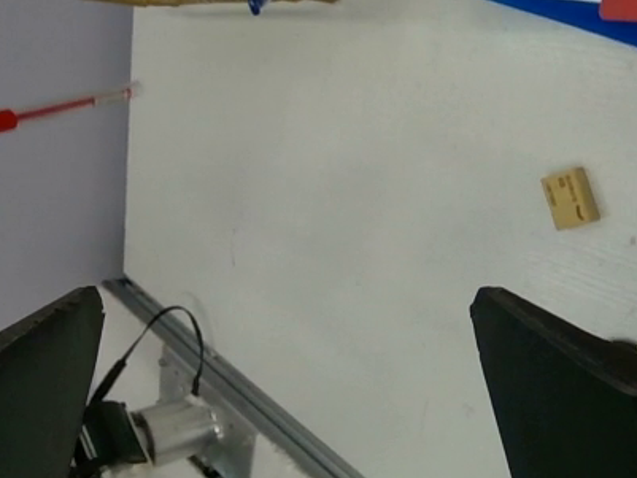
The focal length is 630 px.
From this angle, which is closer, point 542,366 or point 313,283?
point 542,366

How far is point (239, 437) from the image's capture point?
671 mm

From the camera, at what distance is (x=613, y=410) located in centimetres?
8.8

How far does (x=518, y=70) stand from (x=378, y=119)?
0.120 metres

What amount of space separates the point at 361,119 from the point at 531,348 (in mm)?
387

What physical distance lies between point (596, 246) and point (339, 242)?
0.707 feet

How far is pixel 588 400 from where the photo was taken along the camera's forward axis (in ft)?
0.313

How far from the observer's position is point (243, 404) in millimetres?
662

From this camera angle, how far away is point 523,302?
13.1 centimetres

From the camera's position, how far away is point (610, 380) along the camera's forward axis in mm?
90

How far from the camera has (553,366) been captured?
0.107m

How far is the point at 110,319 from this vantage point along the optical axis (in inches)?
35.40

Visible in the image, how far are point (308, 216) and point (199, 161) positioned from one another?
0.189 metres

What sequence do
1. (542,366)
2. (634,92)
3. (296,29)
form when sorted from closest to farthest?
(542,366)
(634,92)
(296,29)

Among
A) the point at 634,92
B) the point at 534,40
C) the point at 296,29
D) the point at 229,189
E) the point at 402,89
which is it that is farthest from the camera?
the point at 229,189

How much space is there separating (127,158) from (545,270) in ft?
2.112

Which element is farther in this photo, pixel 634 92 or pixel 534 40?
pixel 534 40

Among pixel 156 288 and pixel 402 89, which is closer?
pixel 402 89

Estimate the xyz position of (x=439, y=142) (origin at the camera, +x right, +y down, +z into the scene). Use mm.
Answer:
(83, -67, 434)

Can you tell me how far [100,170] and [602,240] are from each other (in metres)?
0.679

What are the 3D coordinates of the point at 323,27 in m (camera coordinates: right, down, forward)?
(0.004, -0.174, 0.506)

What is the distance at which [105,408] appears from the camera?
642 millimetres

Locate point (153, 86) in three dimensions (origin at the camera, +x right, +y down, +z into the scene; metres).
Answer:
(-0.199, -0.184, 0.736)
